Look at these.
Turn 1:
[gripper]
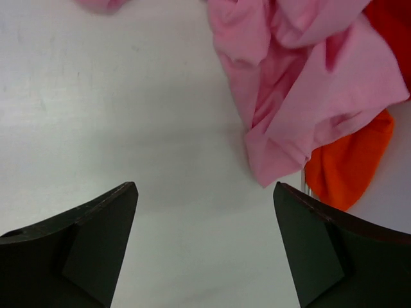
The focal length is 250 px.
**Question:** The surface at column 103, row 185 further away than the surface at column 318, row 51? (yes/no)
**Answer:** Yes.

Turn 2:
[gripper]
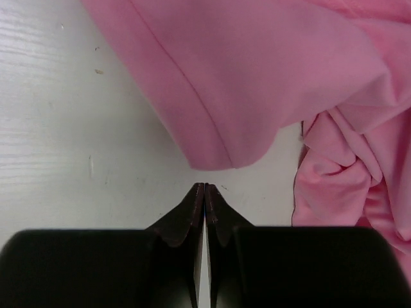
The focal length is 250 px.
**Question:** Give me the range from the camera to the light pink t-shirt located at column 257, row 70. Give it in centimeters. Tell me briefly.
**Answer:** About 11.3 cm from the camera.

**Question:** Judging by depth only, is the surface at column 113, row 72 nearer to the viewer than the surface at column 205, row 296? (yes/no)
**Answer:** Yes.

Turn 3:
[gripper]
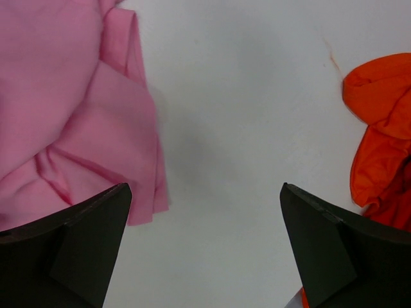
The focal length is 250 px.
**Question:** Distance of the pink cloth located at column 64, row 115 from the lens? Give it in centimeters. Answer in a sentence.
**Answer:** The camera is 23.2 cm from the pink cloth located at column 64, row 115.

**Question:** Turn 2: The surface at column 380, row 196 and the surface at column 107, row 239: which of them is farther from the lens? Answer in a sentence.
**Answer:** It's the surface at column 380, row 196.

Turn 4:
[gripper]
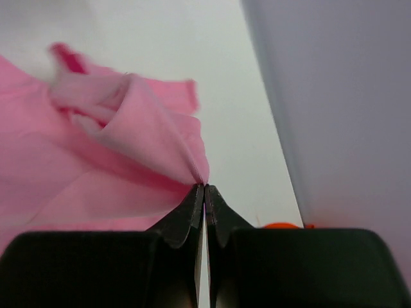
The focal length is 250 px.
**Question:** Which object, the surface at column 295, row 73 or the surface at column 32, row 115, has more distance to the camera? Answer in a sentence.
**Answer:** The surface at column 295, row 73 is the more distant one.

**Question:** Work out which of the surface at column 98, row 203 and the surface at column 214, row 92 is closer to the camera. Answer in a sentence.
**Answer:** The surface at column 98, row 203 is nearer the lens.

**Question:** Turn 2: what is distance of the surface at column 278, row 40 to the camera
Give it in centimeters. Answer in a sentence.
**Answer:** Its depth is about 10.8 cm.

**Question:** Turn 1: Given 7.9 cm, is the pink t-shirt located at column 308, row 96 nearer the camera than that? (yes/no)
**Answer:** No.

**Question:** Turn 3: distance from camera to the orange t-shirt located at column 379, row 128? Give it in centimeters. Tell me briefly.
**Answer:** Around 36.9 cm.

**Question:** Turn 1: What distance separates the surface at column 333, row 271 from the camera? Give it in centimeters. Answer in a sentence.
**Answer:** It's about 8.0 cm away.

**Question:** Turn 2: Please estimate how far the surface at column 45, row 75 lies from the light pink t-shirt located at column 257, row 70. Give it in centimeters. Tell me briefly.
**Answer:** Around 10.1 cm.

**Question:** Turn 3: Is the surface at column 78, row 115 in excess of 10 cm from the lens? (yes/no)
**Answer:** Yes.

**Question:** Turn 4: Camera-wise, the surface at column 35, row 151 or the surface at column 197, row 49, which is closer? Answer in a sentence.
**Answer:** The surface at column 35, row 151 is the nearer one.

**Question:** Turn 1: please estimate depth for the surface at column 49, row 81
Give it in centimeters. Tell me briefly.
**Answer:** Looks like 20.8 cm.

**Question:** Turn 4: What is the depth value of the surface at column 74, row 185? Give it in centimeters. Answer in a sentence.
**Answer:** It's 33.4 cm away.

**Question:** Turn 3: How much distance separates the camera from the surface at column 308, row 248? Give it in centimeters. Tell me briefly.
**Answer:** 10.7 cm, roughly.

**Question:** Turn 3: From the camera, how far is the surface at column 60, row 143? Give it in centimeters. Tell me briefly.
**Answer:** Estimated at 23.8 cm.

